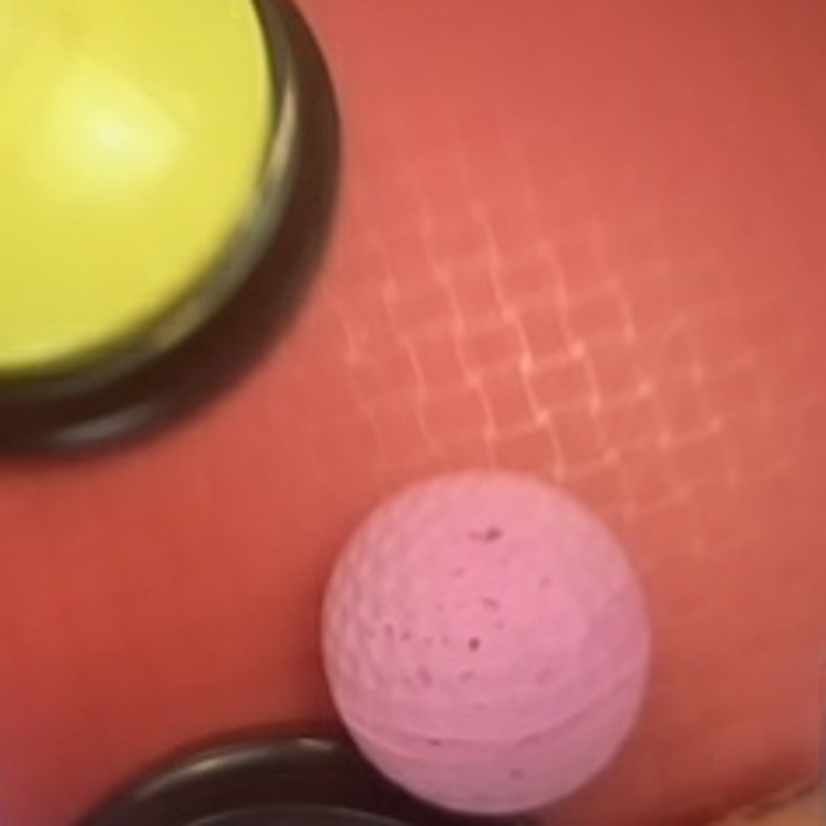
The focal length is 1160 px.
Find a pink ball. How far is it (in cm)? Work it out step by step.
Position in the image: (488, 603)
Edge pixels: (486, 474), (486, 810)
Apparent size = 810 - 474 = 336 px
Real size ≈ 3.9 cm
Distance from the camera = focal length · real size / apparent size = 1160 · 3.9 / 336 = 13.5 cm
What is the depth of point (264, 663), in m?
0.159
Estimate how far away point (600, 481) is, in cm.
16.8
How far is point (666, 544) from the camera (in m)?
0.166
